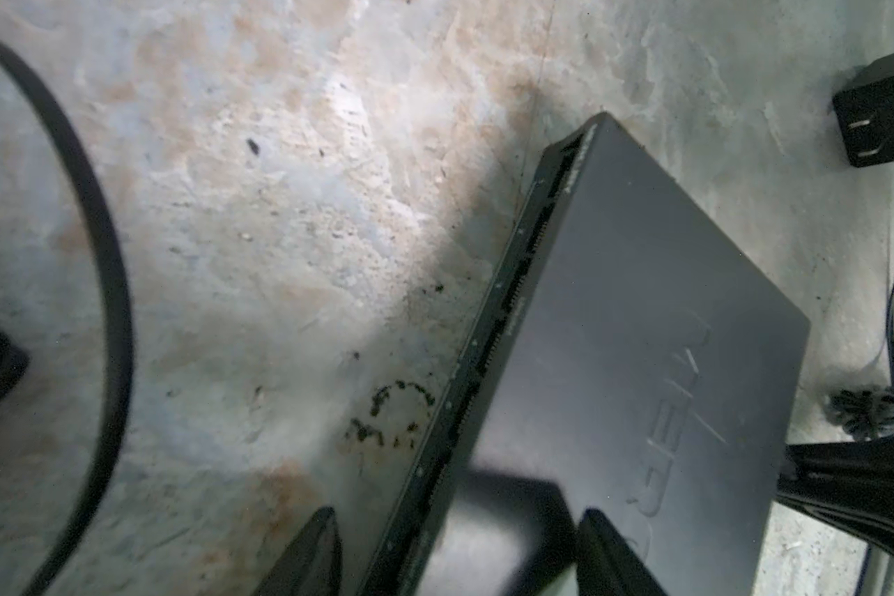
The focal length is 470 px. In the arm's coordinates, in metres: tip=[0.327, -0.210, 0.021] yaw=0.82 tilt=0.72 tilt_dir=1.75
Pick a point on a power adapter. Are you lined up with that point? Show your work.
Power adapter: pixel (892, 107)
Where the gripper would land, going straight down: (454, 533)
Gap right in the image ≈ 0.212 m
Gap up in the image ≈ 0.122 m
Image right, in the arm's axes = (cos(yaw), sin(yaw)) = (cos(0.82), sin(0.82)) = (0.682, 0.731)
Image up, in the arm's axes = (-sin(yaw), cos(yaw)) = (-0.731, 0.682)
Move = gap right × image right + gap up × image up = 0.212 × (0.682, 0.731) + 0.122 × (-0.731, 0.682) = (0.055, 0.238) m
Goal = tip + move = (0.327, -0.210) + (0.055, 0.238) = (0.382, 0.028) m
Distance to move = √(0.055² + 0.238²) = 0.244 m
Lined up (within 0.02 m)? 0.244 ≥ 0.02, so no
